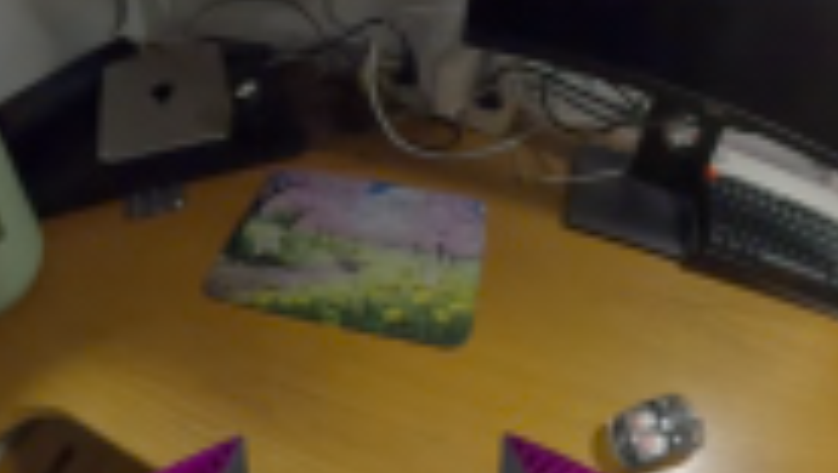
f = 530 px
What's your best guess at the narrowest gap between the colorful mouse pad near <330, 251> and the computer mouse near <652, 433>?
roughly 154 mm
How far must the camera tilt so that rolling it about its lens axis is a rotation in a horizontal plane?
roughly 46 deg
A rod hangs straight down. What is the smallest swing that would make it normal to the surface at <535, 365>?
roughly 0 deg
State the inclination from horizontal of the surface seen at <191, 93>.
roughly 6 deg
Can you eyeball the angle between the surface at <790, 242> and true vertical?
roughly 76 deg
